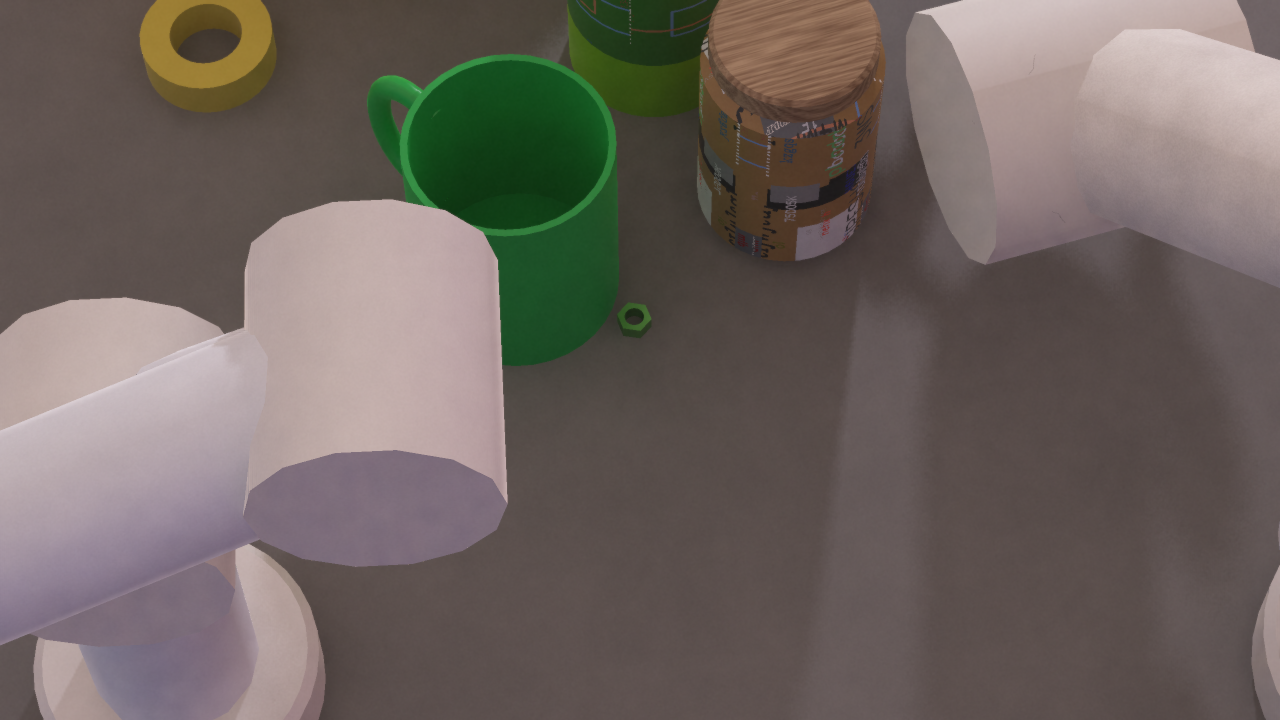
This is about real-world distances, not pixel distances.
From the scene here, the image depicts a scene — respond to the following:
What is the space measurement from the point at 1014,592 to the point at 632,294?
209 millimetres

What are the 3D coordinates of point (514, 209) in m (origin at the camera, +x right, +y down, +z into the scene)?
(-0.054, -0.065, 1.305)

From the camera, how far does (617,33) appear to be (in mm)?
1282

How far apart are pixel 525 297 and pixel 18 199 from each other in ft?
0.807

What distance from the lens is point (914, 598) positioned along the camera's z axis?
1219 millimetres

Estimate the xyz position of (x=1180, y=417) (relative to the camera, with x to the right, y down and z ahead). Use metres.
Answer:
(0.226, 0.024, 1.259)

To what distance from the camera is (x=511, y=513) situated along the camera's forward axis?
123.9 centimetres

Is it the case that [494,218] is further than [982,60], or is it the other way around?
[494,218]

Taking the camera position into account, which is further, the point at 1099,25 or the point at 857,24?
the point at 857,24

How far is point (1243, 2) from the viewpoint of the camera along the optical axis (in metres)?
1.361

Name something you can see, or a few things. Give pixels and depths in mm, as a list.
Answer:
- mug [518, 175]: 1296 mm
- jar [789, 123]: 1204 mm

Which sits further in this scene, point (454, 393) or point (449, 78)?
point (449, 78)

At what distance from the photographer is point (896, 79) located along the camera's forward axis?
4.403 ft

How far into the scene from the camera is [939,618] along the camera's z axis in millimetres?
1215

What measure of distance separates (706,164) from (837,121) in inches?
3.07

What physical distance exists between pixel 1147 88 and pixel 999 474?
0.718 ft

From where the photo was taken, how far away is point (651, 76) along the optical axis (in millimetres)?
1305

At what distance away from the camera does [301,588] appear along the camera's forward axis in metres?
1.223
